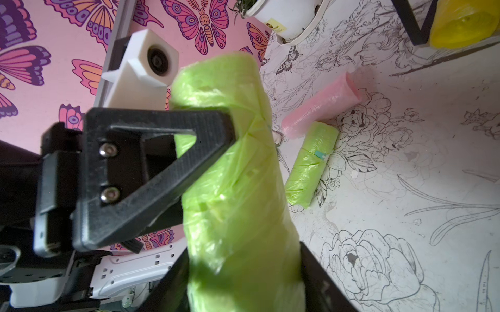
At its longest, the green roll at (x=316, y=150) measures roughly 139 mm.
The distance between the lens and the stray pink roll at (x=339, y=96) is 282 mm.
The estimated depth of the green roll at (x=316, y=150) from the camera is 292 mm.
